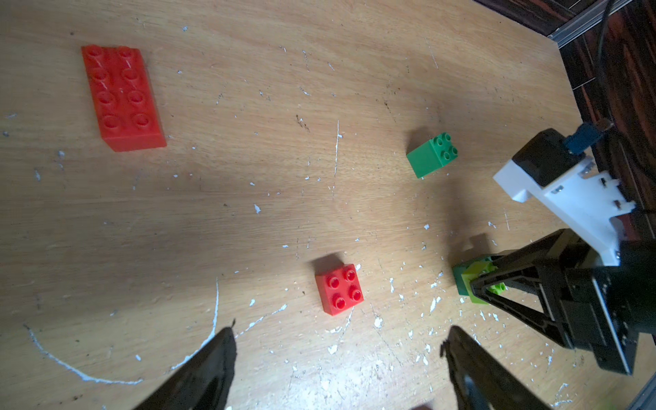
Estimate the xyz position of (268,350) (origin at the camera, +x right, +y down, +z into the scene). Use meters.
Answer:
(-0.053, 0.105, 0.181)

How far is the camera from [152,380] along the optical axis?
14.9 cm

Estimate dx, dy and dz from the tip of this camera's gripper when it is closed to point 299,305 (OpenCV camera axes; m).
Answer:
(-0.031, 0.029, 0.102)

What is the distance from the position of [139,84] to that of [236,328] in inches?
7.13

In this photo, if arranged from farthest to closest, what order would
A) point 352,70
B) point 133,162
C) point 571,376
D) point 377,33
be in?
point 571,376, point 377,33, point 352,70, point 133,162

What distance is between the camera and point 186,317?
0.536ft

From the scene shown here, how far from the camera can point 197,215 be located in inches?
7.05

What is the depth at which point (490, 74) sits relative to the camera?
416 mm

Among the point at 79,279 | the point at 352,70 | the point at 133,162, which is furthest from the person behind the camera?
the point at 352,70

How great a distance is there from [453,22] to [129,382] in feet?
1.922

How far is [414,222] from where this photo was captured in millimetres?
270

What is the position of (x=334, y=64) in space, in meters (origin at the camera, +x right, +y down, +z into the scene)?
(-0.002, -0.157, 0.268)

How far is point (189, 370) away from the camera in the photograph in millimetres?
71

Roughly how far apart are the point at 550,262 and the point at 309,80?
0.267 metres

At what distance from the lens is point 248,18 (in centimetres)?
23.3

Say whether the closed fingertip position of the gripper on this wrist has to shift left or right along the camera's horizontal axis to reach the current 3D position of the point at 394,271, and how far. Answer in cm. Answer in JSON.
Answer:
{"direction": "right", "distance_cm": 6.2}

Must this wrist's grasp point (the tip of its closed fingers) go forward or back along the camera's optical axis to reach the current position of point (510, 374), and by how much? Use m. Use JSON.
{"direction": "back", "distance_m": 0.023}

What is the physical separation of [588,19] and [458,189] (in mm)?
656

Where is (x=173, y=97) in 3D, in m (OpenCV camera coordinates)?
(-0.134, -0.085, 0.189)

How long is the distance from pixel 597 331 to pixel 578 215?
7.1cm

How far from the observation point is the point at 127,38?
0.183 meters

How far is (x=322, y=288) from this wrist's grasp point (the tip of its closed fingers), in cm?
10.3

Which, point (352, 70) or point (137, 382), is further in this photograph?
point (352, 70)

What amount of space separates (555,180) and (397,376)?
0.668ft

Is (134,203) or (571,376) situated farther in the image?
(571,376)

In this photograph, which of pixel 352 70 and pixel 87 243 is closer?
pixel 87 243

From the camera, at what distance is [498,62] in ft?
1.443
